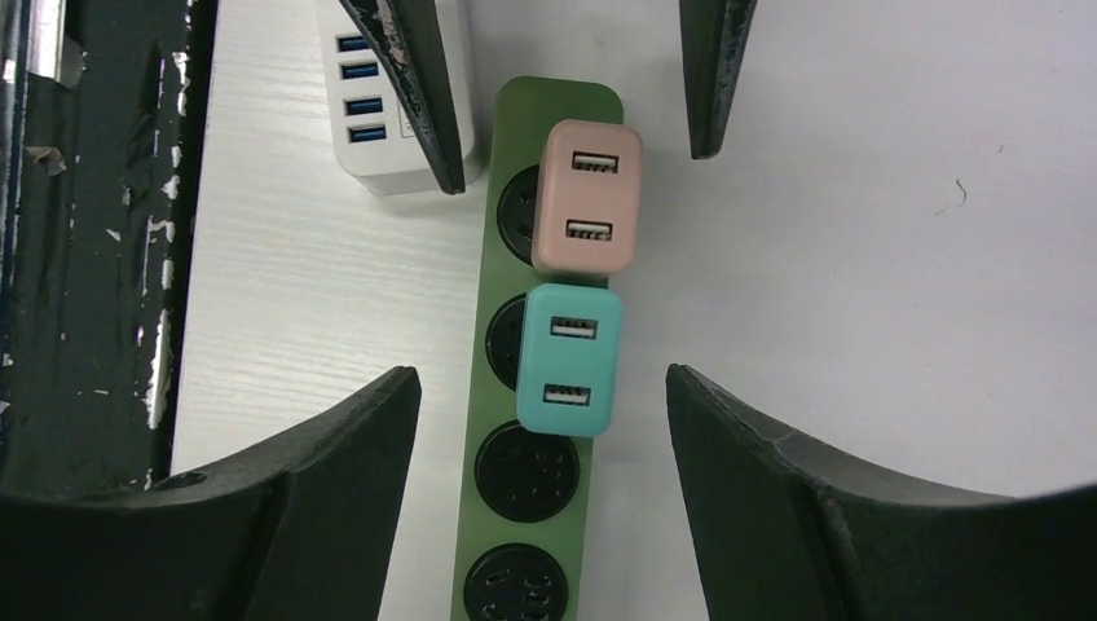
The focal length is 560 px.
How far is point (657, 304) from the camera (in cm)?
22.6
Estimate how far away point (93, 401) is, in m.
0.22
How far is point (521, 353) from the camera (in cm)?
14.9
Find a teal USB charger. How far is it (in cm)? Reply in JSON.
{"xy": [571, 356], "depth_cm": 14.8}
